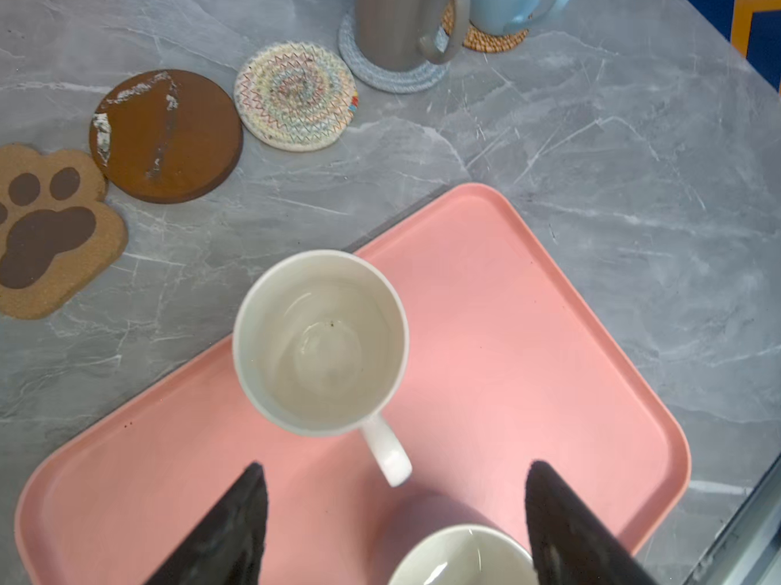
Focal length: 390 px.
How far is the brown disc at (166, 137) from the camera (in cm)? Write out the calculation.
Actual span ≈ 11.1 cm
Endpoints: (166, 69), (166, 203)
Apparent span = 203 - 69 = 134 px
Distance from the camera = focal length × actual span / apparent span = 390 × 11.1 / 134 = 32.3 cm
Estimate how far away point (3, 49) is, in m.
0.32
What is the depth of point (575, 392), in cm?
29.7
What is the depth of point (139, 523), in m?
0.24
